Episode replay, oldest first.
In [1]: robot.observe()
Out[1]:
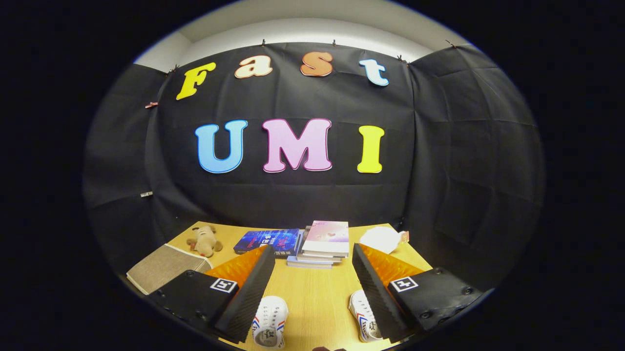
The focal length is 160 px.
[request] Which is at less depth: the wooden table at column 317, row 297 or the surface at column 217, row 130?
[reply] The wooden table at column 317, row 297
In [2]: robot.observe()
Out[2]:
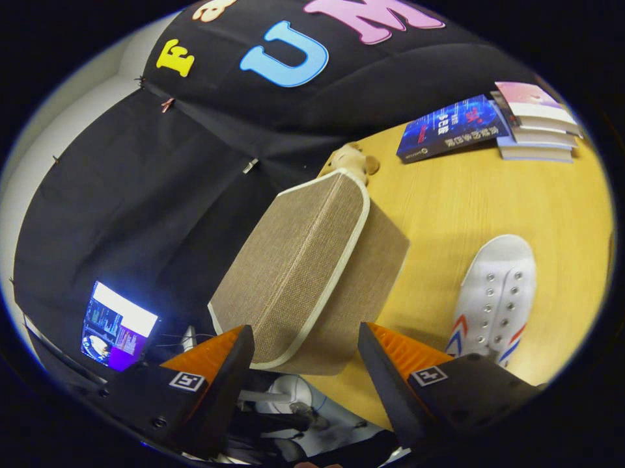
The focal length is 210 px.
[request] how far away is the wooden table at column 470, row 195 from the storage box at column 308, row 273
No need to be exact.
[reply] 29 cm
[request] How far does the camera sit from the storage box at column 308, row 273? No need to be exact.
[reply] 20 cm
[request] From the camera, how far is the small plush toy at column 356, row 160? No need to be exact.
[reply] 53 cm
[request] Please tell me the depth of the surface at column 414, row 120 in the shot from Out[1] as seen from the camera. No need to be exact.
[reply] 90 cm
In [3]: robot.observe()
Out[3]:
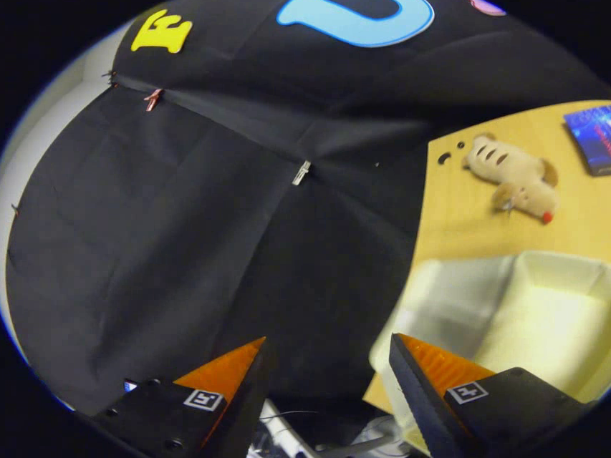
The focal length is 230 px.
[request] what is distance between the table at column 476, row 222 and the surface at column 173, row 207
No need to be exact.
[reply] 78 cm
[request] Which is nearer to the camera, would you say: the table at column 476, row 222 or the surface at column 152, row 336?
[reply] The table at column 476, row 222
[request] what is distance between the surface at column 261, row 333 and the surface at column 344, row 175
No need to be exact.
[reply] 69 cm
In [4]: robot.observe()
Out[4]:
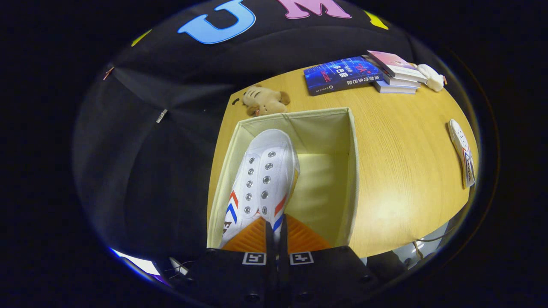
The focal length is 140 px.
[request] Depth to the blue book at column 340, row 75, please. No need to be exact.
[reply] 34 cm
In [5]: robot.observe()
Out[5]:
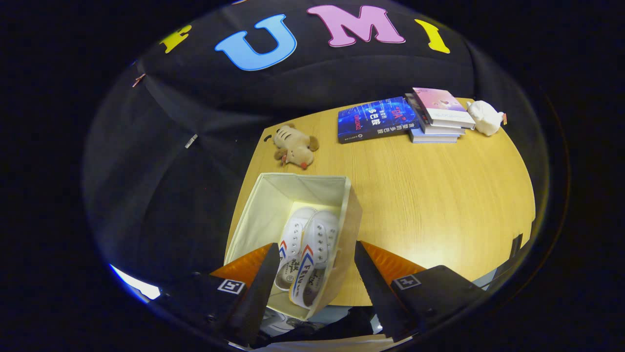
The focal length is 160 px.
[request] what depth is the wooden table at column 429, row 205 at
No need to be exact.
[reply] 31 cm
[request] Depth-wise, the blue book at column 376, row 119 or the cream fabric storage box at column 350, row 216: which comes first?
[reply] The cream fabric storage box
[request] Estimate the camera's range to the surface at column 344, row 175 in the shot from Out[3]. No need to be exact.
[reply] 86 cm
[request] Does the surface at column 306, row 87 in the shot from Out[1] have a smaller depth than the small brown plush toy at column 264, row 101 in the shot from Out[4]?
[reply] No
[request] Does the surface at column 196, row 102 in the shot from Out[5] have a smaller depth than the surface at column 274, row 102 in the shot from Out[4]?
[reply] No
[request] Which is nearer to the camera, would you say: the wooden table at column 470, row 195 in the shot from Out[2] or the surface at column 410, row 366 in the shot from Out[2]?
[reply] The surface at column 410, row 366 in the shot from Out[2]
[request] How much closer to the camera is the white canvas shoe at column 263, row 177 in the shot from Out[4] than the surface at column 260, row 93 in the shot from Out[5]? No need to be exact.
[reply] 48 cm
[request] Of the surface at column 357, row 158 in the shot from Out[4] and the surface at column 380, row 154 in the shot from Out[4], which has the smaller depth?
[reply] The surface at column 357, row 158 in the shot from Out[4]
